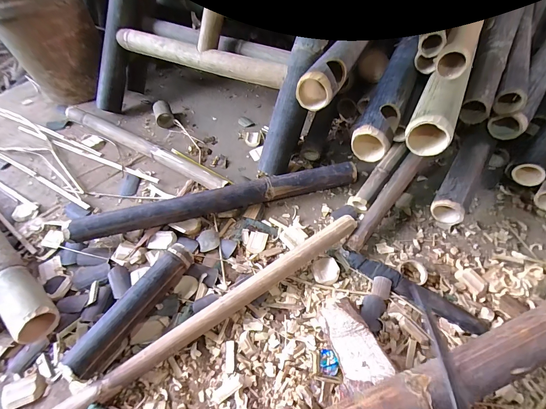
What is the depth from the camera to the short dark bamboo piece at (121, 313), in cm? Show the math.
Edge pixels: (184, 246), (71, 376)
Actual size across the line of sight ≈ 32.1 cm
Size in pixels = sqrt((184 - 71)^2 + (376 - 246)^2) = 172 px
Focal length ≈ 290 px
Distance = focal length * actual size / size in pixels = 290 * 32.1 / 172 = 54.1 cm
